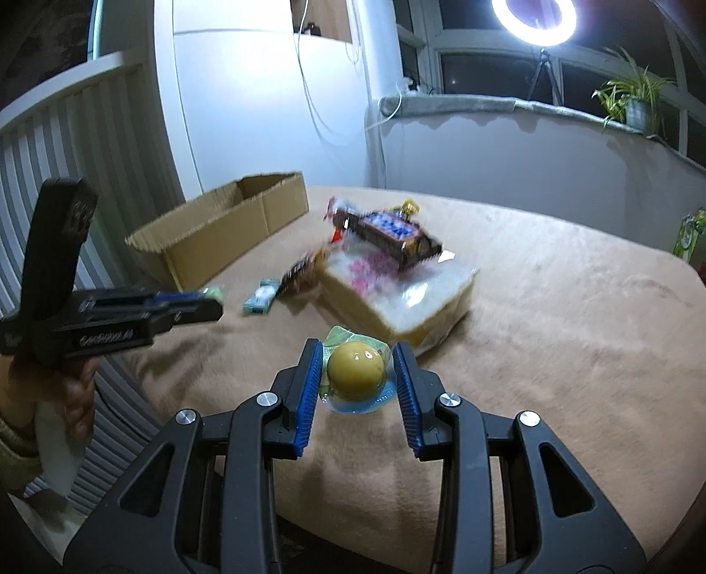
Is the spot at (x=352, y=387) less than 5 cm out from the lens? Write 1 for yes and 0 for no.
0
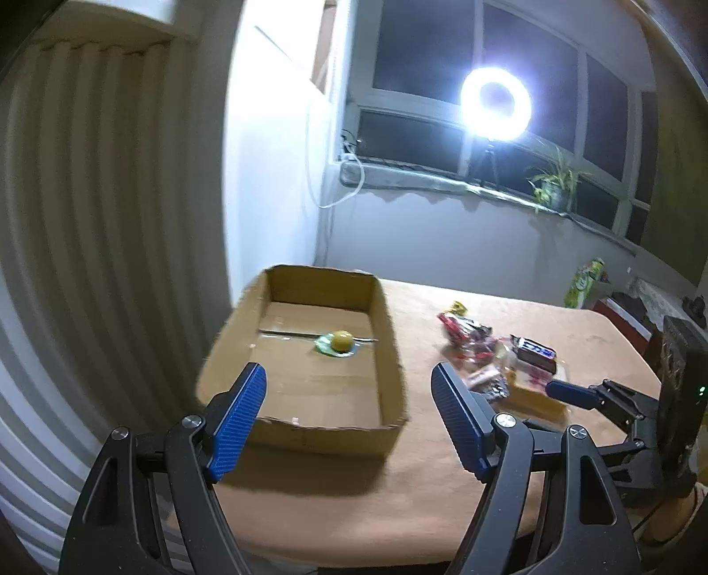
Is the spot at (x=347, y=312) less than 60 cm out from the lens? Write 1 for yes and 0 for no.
1
